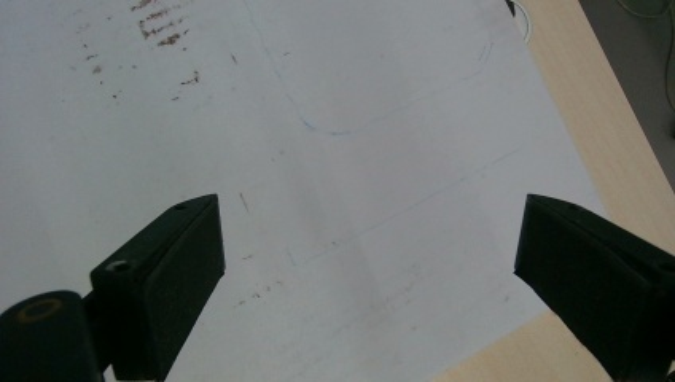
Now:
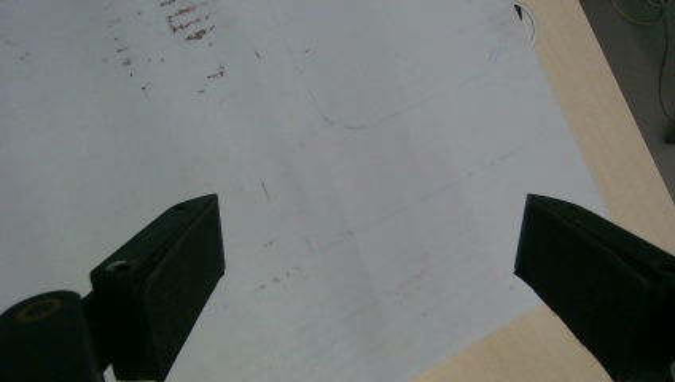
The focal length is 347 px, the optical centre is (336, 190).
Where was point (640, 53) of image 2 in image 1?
[645, 47]
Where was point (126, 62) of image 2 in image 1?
[96, 70]
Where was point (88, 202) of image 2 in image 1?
[57, 217]
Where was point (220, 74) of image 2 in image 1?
[195, 80]
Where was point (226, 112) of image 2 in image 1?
[202, 119]
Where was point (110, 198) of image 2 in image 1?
[81, 212]
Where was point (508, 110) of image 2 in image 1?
[501, 111]
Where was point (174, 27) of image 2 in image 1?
[146, 32]
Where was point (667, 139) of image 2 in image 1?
[673, 134]
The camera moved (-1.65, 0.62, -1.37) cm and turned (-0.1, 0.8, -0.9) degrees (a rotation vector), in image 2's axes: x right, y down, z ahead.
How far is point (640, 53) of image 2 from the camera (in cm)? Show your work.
Match in image 1: (645, 47)
Lens distortion: small
Without the rotation = (645, 47) rotated by (0.1, -0.8, 0.9) degrees = (639, 53)
Parallax in x = 639 - 640 = -1 px, too small to triangulate
Depth ~ 115.0 cm
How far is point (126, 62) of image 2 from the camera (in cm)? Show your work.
Match in image 1: (96, 70)
Lens distortion: small
Without the rotation = (96, 70) rotated by (0.1, -0.8, 0.9) degrees = (91, 64)
Parallax in x = 91 - 126 = -35 px
Pixels from centre = 91 - 336 = -245 px
Depth = (focal length * move right - pixels from centre * move ahead) / parallax = (347 * (-1.65) - (-245) * (-1.37)) / (-35) = (-572.55 - 335.65) / (-35) = -908.2 / (-35) = 25.9 cm
